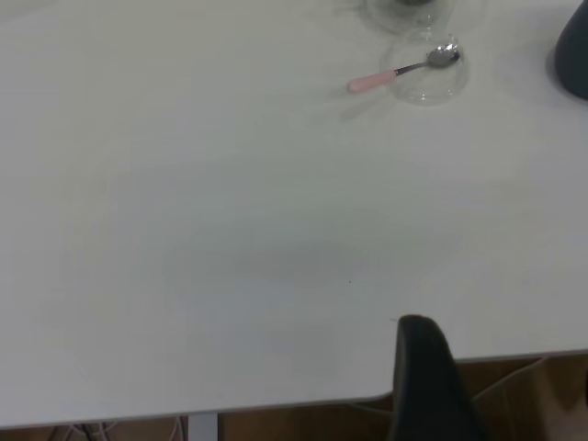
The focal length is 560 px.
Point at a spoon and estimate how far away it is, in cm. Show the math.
Position in the image: (444, 55)
Edge pixels: (351, 92), (458, 50)
Apparent span = √((458 − 351)² + (92 − 50)²) = 115 px
Actual span ≈ 12.3 cm
Distance = focal length × actual span / apparent span = 560 × 12.3 / 115 = 59.9 cm
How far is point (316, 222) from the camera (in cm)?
50.6
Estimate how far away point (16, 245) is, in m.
0.499
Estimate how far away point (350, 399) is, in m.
0.439
